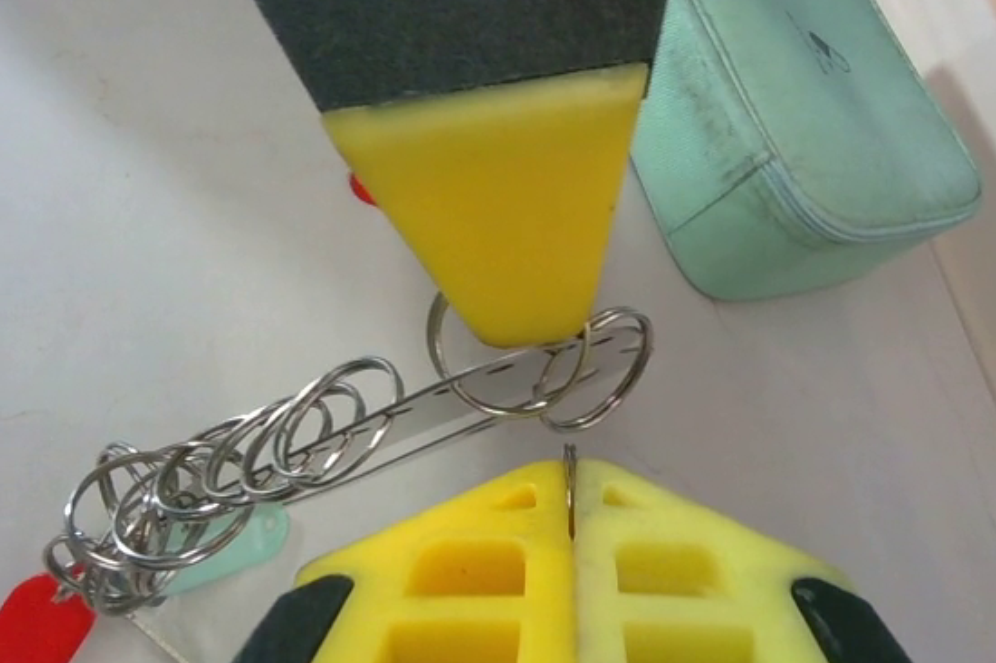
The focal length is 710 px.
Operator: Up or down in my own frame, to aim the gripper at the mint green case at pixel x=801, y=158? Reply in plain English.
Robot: In the gripper's own frame, the vertical direction toward the mint green case at pixel x=801, y=158 is down.
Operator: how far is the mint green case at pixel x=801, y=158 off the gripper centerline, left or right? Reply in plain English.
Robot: The arm's lateral step to align the jaws with the mint green case at pixel x=801, y=158 is 0.120 m right.
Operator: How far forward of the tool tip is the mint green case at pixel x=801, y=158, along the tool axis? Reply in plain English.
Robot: Moving straight along its axis, the tool tip reaches the level of the mint green case at pixel x=801, y=158 after 0.282 m.
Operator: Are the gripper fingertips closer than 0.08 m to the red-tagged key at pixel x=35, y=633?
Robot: no
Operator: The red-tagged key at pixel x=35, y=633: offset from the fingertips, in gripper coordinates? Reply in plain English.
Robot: Measured from the fingertips in the gripper's frame, the red-tagged key at pixel x=35, y=633 lies 0.146 m left, 0.110 m down and 0.055 m forward.
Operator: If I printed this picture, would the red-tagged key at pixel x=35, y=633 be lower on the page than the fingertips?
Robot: Yes.
